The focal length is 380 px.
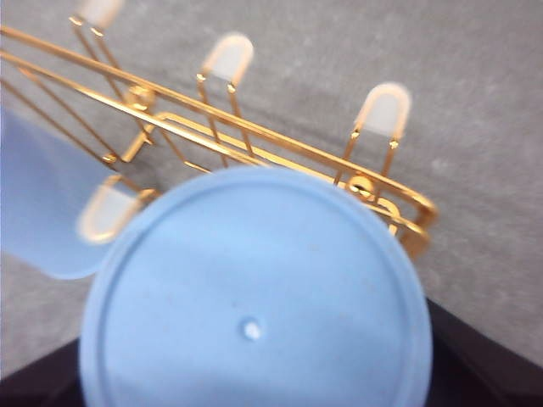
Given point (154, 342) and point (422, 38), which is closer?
point (154, 342)

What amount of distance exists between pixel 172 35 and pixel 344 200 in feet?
1.207

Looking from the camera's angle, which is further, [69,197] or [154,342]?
[69,197]

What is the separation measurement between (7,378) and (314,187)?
0.066 m

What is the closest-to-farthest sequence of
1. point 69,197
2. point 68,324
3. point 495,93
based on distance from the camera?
point 69,197 < point 68,324 < point 495,93

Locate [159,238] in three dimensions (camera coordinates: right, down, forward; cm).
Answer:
(-2.2, 0.7, 7.0)

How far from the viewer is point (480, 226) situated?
286 millimetres

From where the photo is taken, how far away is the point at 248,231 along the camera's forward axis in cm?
6.9

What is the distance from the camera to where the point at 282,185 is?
0.230 feet

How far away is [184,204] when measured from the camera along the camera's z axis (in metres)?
0.071

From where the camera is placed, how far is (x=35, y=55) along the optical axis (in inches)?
15.20

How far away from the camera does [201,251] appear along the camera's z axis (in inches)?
2.70

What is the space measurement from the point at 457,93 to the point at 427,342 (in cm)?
31.2

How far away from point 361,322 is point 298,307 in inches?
0.43

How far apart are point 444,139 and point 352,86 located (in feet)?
0.296

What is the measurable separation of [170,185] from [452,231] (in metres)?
0.225

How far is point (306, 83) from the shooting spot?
1.130 ft

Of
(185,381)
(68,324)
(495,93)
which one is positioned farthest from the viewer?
(495,93)

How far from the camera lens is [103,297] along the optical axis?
0.067 m

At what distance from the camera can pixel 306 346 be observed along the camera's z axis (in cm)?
6.5

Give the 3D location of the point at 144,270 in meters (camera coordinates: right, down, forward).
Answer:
(-0.024, 0.012, 0.069)

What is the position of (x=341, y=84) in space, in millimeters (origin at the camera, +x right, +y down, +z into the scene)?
(55, -105, 340)

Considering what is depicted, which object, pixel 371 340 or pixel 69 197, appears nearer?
pixel 371 340
